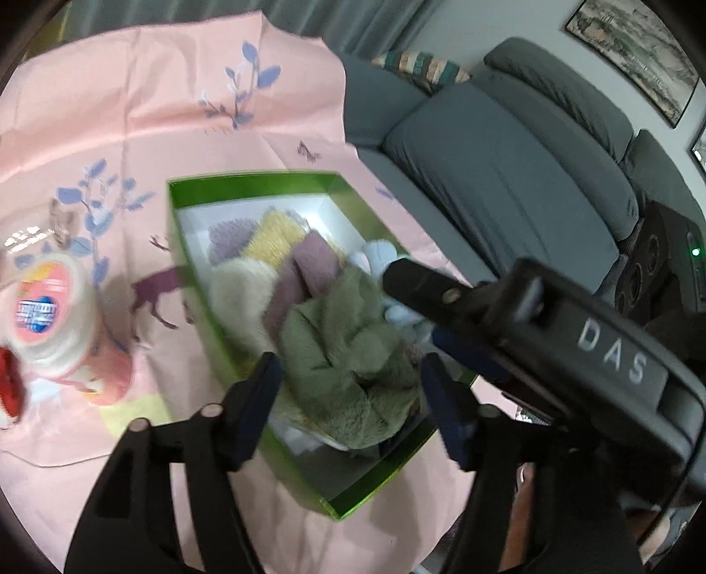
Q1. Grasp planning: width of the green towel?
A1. 7.1 centimetres

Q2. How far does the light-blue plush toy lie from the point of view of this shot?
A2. 21.1 centimetres

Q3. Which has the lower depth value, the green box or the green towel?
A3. the green towel

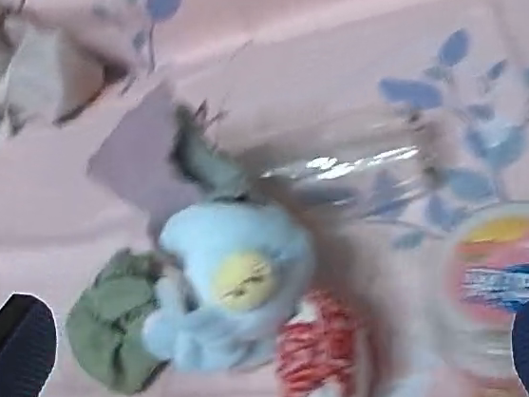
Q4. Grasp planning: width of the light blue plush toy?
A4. 6.6 centimetres

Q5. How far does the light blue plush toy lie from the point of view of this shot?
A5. 25.8 centimetres

